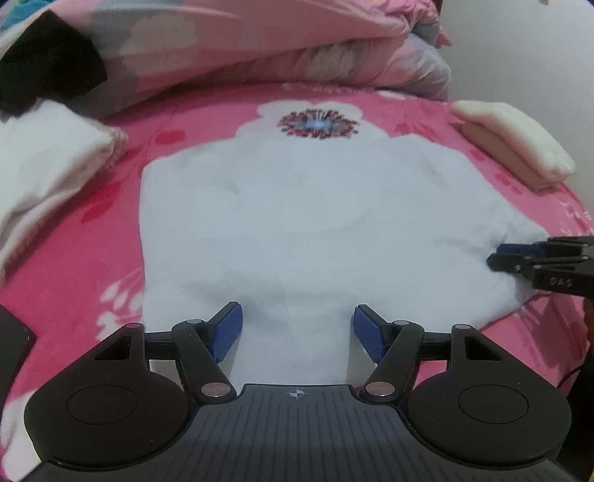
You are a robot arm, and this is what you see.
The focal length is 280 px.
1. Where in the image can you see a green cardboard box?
No green cardboard box in view, so I can't say.
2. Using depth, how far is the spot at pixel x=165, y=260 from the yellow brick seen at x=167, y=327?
No yellow brick in view, so I can't say.
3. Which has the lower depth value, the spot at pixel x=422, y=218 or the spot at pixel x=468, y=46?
The spot at pixel x=422, y=218.
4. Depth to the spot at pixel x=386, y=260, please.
21.7 cm.
